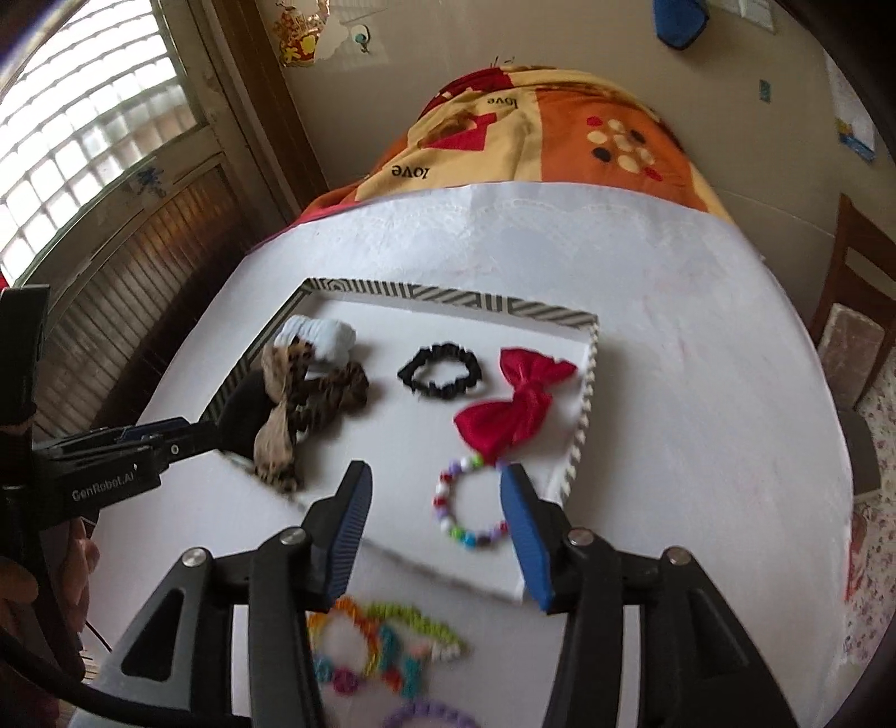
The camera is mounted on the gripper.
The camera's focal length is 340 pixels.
How much jaw opening does the black scrunchie require?
55 mm.

how far the red bow located at (496,425) from the black scrunchie located at (440,352)
96 mm.

How far away does the red bow sit from the point where this was shot?
237 mm.

